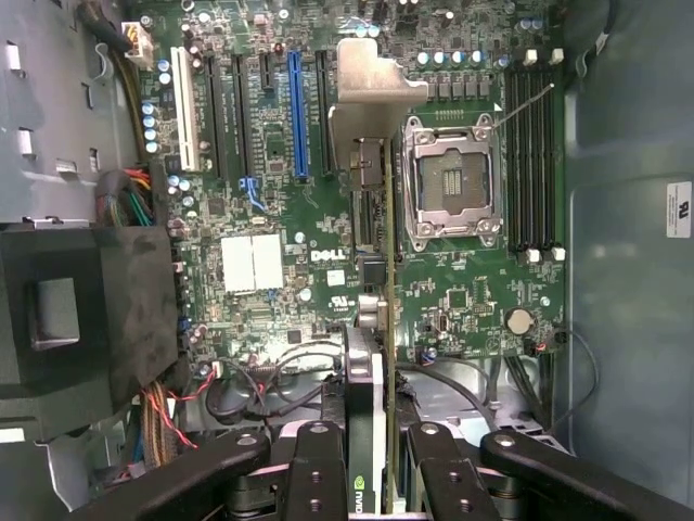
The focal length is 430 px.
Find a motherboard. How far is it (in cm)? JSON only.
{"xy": [278, 239], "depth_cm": 32.7}
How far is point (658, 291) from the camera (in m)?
0.247
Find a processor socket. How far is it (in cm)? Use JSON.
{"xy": [451, 185], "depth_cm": 33.0}
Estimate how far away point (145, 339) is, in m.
0.258
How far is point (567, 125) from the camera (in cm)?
33.0
